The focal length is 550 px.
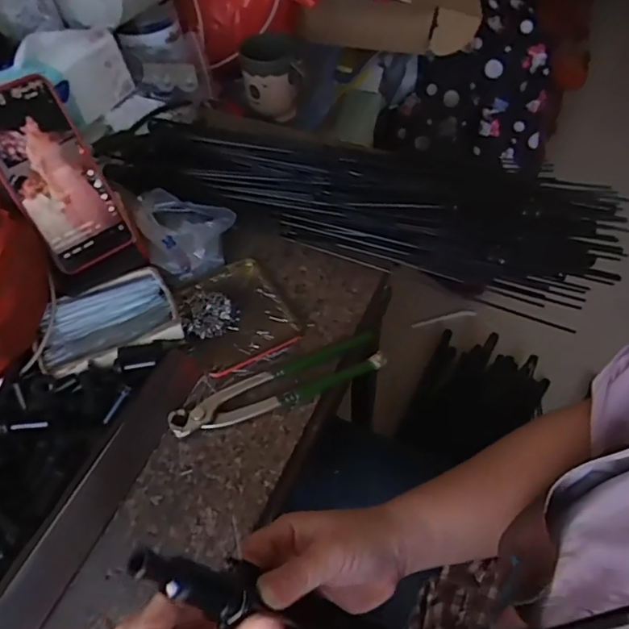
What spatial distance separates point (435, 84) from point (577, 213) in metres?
0.831

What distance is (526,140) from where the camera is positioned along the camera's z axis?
1.319m

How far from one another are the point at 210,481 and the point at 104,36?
1.922 ft

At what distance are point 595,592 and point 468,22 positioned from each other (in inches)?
38.75

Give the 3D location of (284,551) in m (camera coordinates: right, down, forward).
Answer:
(-0.019, 0.146, 0.337)

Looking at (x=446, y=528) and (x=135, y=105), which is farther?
(x=135, y=105)

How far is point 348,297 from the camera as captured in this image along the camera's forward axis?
1.887 feet

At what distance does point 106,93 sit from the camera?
716 mm

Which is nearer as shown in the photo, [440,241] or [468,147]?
[440,241]

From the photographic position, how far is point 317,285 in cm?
57.8

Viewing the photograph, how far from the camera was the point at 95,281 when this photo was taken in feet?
1.761

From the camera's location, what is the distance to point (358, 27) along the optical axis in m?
0.959

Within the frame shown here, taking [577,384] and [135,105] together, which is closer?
[135,105]

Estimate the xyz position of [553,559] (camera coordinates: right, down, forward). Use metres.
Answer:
(0.120, 0.123, 0.276)

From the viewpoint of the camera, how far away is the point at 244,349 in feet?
1.745

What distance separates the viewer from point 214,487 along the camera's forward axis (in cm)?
45.0

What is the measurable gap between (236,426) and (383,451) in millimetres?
251

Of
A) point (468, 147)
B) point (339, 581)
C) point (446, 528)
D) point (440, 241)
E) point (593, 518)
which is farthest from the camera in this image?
point (468, 147)

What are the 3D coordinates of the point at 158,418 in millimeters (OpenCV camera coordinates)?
(-141, 94, 496)

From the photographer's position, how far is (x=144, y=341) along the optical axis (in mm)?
507

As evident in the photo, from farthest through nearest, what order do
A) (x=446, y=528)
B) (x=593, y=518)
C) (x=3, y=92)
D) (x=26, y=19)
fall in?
1. (x=26, y=19)
2. (x=3, y=92)
3. (x=446, y=528)
4. (x=593, y=518)

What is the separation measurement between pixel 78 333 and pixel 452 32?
0.835m

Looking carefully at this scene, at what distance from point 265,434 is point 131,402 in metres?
0.122
